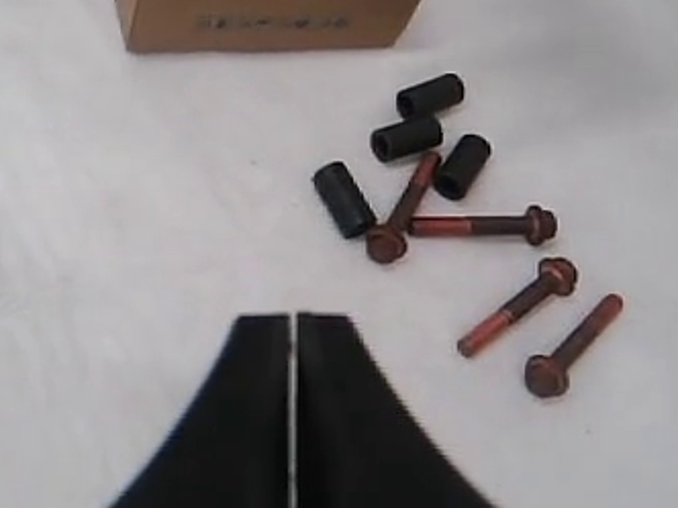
Question: I'd like the distance from the camera to the bolts @ (485, 223). Answer in cm.
Answer: 47.9 cm

Question: I want to know how far the surface at (617, 117) is from the bolts @ (485, 223). Answer in cm.
Answer: 13.1 cm

Question: What is the depth value of the surface at (527, 227)? Answer in cm.
Answer: 48.8 cm

Question: How far are the surface at (574, 64) and the surface at (366, 378) from each other? Answer in cm.
Answer: 50.1 cm

Question: Less than 30 cm between the lens and the surface at (574, 64)? (yes/no)
Answer: no

